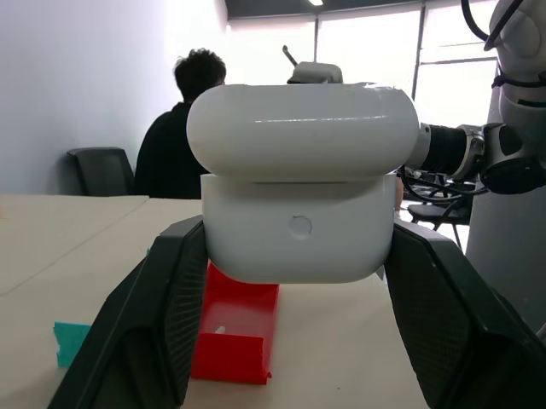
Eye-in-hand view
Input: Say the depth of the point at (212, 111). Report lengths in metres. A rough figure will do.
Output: 0.07 metres
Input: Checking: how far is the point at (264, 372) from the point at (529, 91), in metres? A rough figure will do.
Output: 0.35 metres
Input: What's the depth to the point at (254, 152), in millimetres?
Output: 74 millimetres
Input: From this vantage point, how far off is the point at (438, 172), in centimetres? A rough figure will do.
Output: 39 centimetres
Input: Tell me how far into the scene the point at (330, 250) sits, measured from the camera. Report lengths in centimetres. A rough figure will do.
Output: 9 centimetres
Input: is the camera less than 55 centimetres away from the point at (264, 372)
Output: yes
